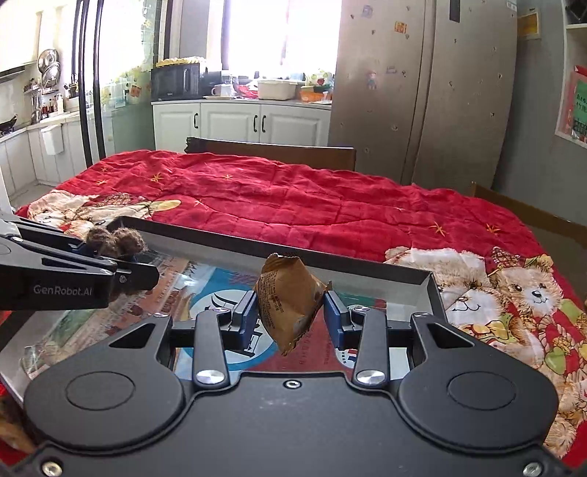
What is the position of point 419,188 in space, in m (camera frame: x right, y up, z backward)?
(0.249, 0.082, -0.490)

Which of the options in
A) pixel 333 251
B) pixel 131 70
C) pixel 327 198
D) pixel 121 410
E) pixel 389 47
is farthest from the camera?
pixel 131 70

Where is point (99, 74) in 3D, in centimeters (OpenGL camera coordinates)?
(-127.2, 103.2, -125.1)

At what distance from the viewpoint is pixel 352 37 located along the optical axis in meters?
1.00

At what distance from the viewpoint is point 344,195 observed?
434 mm

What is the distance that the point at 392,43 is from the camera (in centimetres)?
97.0

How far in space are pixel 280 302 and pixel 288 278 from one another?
0.01m

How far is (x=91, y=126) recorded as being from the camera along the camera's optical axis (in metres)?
1.38

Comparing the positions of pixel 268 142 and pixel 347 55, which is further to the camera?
pixel 268 142

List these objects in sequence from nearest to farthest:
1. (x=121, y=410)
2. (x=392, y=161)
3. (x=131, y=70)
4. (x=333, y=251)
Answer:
(x=121, y=410)
(x=333, y=251)
(x=392, y=161)
(x=131, y=70)

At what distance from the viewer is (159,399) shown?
0.143 ft

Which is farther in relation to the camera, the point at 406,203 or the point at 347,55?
the point at 347,55

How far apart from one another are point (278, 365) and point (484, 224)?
412mm

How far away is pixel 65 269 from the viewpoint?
3.54 inches

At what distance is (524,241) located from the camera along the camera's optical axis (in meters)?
0.34

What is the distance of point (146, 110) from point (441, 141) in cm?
213.6

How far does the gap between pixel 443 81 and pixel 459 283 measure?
117.9 cm

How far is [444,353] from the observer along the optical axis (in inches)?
2.35

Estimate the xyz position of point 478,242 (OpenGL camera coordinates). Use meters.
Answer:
(0.269, -0.018, -0.329)

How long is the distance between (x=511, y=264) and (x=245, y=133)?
1.71 meters

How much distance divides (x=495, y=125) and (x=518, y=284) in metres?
1.21

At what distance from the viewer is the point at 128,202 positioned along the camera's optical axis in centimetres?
36.9

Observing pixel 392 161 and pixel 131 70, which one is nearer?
pixel 392 161
